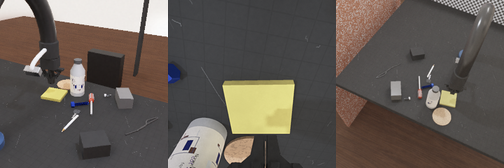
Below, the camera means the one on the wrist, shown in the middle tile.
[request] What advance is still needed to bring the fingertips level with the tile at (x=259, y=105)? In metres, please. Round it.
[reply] 0.05 meters
